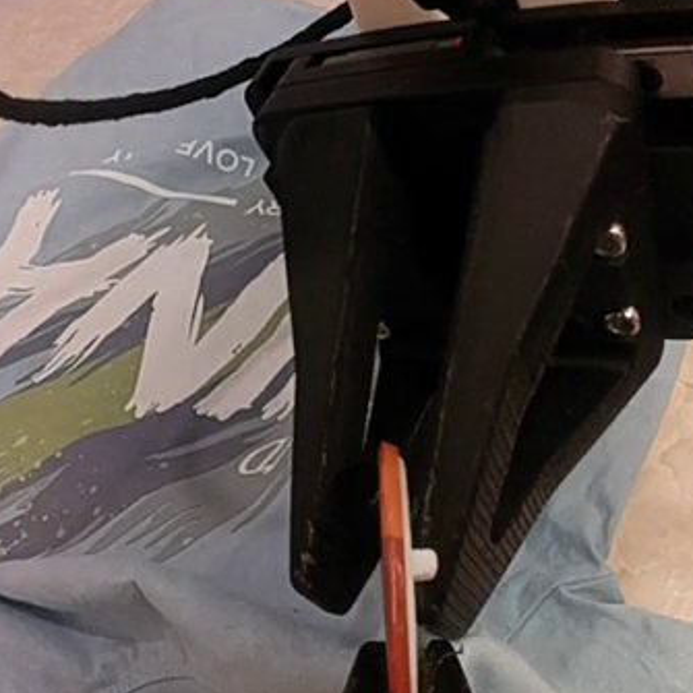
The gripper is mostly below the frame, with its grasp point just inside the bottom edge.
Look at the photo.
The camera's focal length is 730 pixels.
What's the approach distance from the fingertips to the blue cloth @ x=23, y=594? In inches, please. Roughly 3.1 inches ahead of the tips.
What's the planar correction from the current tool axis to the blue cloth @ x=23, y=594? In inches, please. Move 4.8 inches left and 3.4 inches down.
